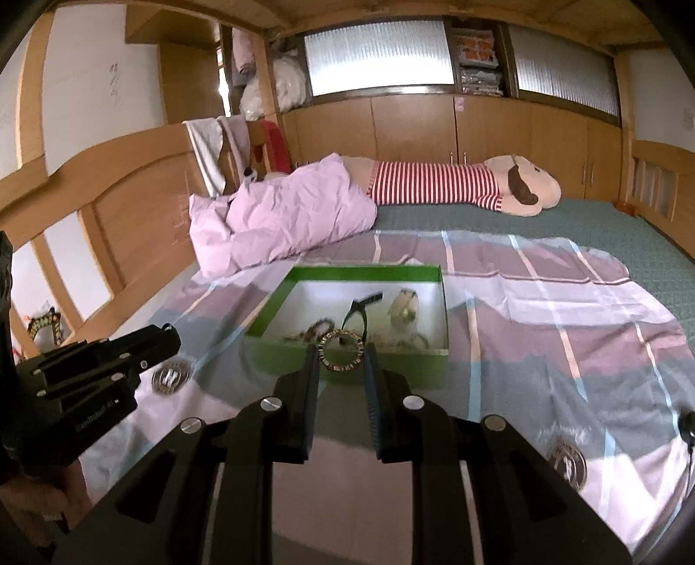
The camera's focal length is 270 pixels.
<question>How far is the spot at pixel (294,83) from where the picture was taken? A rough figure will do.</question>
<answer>1047mm</answer>
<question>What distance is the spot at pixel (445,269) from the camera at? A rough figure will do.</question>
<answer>572mm</answer>
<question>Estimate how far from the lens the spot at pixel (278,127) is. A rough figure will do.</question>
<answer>1142mm</answer>
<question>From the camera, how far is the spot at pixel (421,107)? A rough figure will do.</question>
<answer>1015mm</answer>
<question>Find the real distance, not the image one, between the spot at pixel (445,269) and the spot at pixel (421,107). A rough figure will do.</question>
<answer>895mm</answer>
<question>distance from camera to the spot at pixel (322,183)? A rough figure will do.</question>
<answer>788mm</answer>
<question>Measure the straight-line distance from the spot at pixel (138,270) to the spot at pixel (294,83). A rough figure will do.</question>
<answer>1110mm</answer>
